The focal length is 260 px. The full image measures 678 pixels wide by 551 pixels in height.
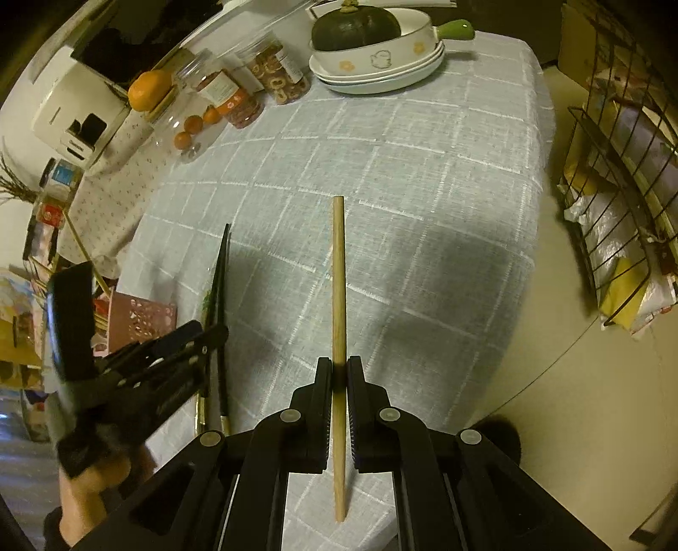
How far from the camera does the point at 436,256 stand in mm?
184

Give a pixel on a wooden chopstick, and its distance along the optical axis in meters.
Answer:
(337, 276), 0.129 meters

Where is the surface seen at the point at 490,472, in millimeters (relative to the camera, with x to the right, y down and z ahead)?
(41, 48, 51)

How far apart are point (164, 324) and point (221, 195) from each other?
0.180m

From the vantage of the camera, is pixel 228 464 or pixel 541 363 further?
pixel 541 363

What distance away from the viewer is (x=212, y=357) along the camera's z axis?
0.249 m

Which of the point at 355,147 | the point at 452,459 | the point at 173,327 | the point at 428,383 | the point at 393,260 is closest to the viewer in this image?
the point at 452,459

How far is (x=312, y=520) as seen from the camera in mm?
173

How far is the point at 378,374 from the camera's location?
0.184 m

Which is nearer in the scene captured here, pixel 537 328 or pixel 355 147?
pixel 355 147

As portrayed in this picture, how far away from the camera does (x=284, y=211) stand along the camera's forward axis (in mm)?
247

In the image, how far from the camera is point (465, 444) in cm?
6.1

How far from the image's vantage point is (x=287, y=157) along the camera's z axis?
10.34 inches

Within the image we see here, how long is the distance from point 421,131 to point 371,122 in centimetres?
5.7

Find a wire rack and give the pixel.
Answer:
(614,169)

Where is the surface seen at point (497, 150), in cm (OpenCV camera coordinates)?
(13.9, -13.1, 17.3)

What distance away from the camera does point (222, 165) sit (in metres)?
0.313

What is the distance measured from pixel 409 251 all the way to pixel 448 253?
30 millimetres

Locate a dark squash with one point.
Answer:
[356, 25]

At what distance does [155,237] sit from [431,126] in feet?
1.426

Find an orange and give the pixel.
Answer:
(151, 96)
